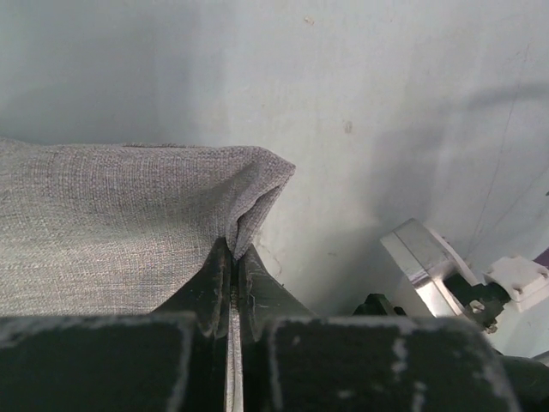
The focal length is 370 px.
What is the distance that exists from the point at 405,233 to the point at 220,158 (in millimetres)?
117

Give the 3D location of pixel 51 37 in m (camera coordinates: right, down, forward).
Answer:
(-0.072, -0.054, 0.112)

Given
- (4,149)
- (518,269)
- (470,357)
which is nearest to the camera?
(470,357)

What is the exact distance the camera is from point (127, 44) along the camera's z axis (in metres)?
0.12

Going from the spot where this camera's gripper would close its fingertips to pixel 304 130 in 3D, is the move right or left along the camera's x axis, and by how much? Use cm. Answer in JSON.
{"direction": "right", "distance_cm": 2.8}

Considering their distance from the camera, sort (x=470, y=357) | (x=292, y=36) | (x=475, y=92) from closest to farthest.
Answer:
(x=470, y=357) < (x=292, y=36) < (x=475, y=92)

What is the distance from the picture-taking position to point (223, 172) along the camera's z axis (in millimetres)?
136

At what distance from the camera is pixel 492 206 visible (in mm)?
268

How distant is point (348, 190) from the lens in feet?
0.66

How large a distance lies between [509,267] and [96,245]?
18.4 cm

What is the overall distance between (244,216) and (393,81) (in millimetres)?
100

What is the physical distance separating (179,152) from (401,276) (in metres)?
0.19

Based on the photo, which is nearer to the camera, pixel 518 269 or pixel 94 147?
pixel 94 147

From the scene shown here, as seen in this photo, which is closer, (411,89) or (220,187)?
(220,187)

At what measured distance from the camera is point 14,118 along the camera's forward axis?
118mm

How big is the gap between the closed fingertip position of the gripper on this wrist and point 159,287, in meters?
0.04

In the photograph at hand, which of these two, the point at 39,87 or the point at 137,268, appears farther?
the point at 137,268

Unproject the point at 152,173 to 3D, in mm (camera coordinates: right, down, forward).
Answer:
(-45, -12, 131)

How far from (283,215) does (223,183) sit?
2.30 inches

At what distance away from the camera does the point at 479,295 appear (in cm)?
17.8

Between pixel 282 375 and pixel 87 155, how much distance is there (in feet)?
0.39

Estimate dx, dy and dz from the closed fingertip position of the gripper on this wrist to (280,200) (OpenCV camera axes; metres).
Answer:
(0.018, -0.021, 0.036)

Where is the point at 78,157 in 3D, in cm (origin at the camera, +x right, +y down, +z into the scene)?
(-6.8, -1.7, 12.2)

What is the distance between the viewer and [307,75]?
15.8 cm

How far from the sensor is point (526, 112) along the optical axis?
23.2cm

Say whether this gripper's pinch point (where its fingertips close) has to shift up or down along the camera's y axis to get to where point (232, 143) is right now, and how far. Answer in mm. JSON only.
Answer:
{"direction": "up", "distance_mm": 45}

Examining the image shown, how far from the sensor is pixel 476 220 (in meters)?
0.27
